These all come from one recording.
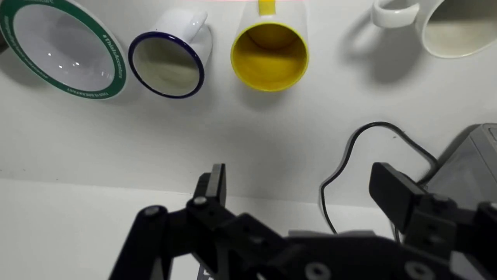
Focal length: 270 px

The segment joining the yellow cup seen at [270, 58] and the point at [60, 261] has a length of 68.6cm.
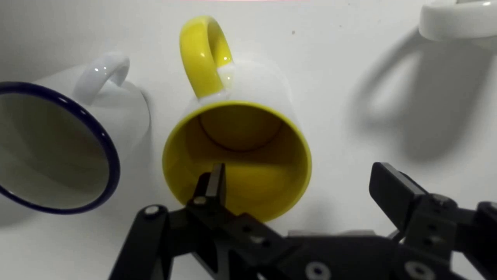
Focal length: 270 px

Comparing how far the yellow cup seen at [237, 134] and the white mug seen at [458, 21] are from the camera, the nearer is the white mug.
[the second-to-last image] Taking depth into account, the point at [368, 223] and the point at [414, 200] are 58.8cm apart.
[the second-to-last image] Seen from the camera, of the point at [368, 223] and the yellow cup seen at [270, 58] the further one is the point at [368, 223].
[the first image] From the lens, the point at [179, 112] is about 48.9cm away.
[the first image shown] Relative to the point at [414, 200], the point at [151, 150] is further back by 47.0cm.
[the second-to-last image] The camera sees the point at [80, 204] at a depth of 72.1cm.
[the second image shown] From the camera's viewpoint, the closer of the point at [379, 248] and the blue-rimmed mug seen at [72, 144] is the point at [379, 248].
